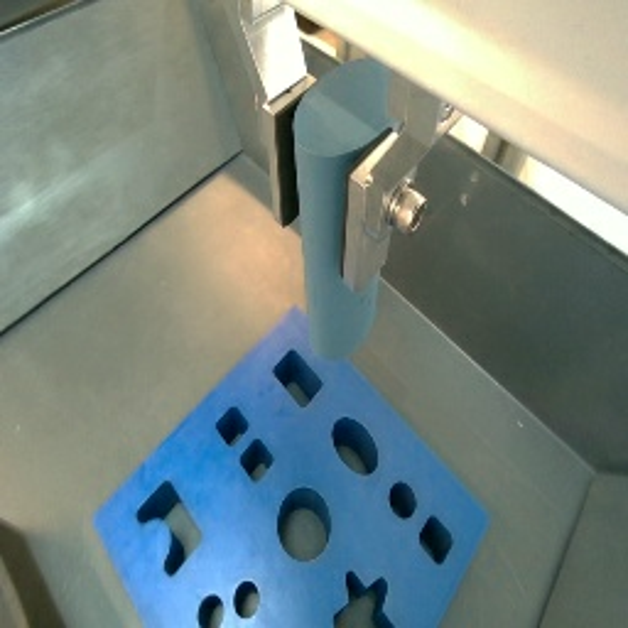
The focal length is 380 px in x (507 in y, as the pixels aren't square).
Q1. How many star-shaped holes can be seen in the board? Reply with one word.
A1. One

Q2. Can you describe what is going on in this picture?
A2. A metal gripper is holding a long blue-grey peg upright. Below it, a blue board with holes of various shapes lies on a grey metal surface. Grey metal walls surround the area.

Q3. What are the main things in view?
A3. Gripper jaws, a peg, a board with holes, metal walls

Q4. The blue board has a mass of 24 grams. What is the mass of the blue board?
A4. 24 grams

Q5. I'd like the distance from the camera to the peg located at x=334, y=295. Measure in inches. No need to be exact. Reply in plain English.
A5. The range from the camera to the peg located at x=334, y=295 is 6 in.

